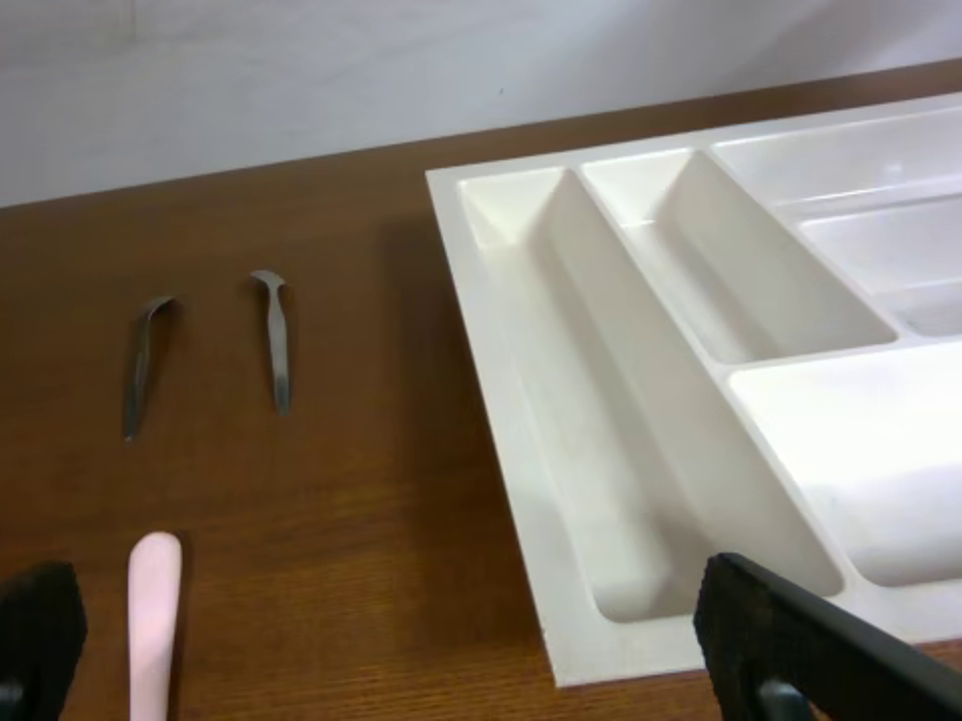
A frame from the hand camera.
The fingertips would draw level with the pink handle near (155, 557) after a forward move of 5.4 inches.
I need to move sideways to line up with the pink handle near (155, 557), and the move is 4.0 inches to the left.
The tray near (746, 287) lies roughly 13.2 inches from the fingertips.
